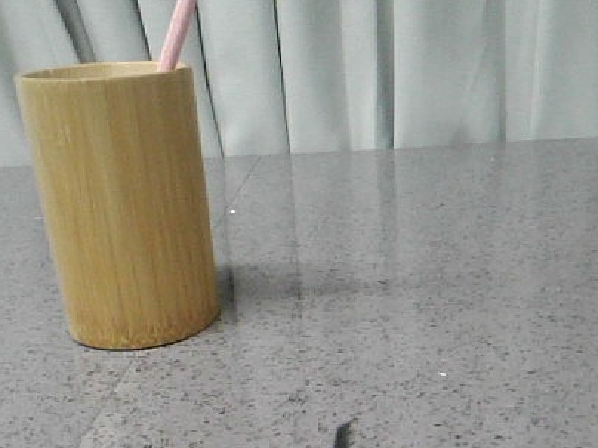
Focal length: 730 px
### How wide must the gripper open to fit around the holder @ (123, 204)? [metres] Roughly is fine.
0.08 metres

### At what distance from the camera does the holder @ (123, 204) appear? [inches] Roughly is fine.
13 inches

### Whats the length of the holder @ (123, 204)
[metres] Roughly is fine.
0.15 metres

